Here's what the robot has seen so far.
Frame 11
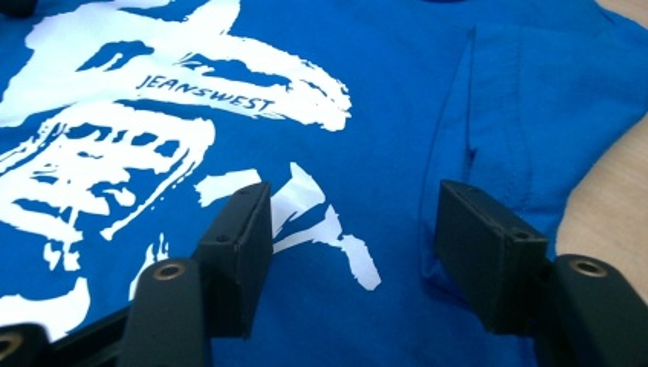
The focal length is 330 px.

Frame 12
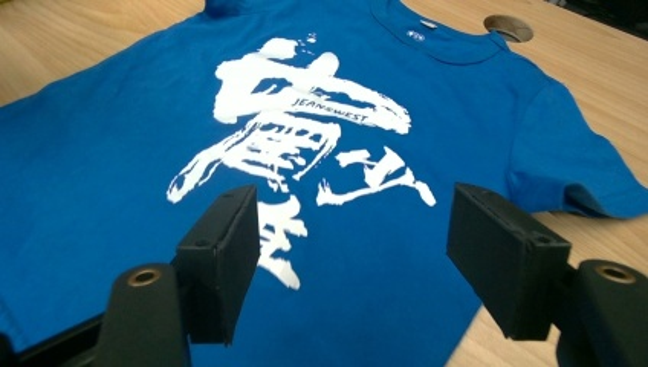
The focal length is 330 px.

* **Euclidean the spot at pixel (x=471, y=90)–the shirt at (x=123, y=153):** 26.6 cm.
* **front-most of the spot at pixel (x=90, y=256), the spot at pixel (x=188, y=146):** The spot at pixel (x=90, y=256).
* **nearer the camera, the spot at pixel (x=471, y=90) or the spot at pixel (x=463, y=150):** The spot at pixel (x=463, y=150).
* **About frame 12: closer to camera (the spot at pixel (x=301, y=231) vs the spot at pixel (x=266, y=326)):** The spot at pixel (x=266, y=326).
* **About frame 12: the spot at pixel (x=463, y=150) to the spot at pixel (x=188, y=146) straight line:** 19.1 cm.
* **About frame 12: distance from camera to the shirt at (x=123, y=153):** 21.5 cm.
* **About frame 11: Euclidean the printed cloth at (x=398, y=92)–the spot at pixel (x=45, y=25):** 17.1 cm.
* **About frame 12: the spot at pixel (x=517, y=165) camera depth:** 23.1 cm.
